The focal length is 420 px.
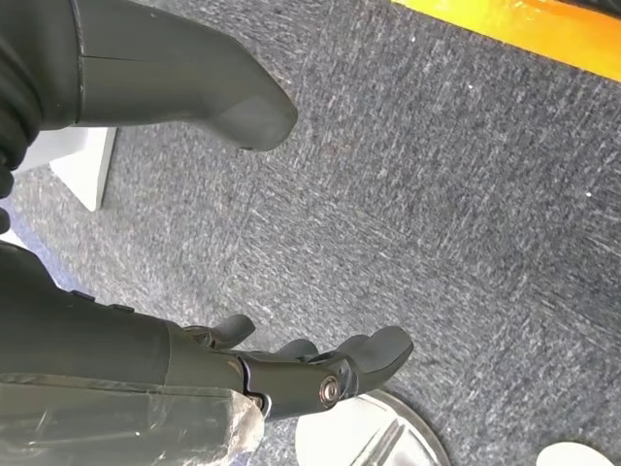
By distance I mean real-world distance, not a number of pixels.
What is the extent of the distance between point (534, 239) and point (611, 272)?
9.6cm

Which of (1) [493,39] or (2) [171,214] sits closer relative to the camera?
(1) [493,39]

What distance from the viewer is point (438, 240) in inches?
25.67

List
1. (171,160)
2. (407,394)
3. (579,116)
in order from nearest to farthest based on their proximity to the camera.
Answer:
(579,116) → (407,394) → (171,160)

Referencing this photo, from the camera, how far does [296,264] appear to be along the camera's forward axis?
81.2 cm

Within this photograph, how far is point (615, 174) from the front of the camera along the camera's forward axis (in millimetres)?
518

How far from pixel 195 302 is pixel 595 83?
2.839 ft

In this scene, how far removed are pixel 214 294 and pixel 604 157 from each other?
76.3 centimetres

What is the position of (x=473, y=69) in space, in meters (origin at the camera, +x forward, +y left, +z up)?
(0.583, -0.223, 0.225)

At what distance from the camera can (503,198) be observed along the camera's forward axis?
1.940ft

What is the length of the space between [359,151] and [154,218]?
0.584 m

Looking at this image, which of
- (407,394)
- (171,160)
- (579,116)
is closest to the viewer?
(579,116)

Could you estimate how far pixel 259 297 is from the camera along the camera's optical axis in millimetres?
880

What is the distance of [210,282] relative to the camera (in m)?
0.960

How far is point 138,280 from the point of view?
43.97 inches

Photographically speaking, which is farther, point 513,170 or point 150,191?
point 150,191

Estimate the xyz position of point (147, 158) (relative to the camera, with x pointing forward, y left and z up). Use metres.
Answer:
(1.004, 0.397, 0.181)

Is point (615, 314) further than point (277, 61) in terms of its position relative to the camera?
No

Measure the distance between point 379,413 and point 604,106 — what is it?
587 millimetres

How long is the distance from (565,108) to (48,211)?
1432 mm

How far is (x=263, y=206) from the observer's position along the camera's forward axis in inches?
32.72

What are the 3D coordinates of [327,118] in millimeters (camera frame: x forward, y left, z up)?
(719, -28, 195)

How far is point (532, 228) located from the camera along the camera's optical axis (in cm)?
57.8
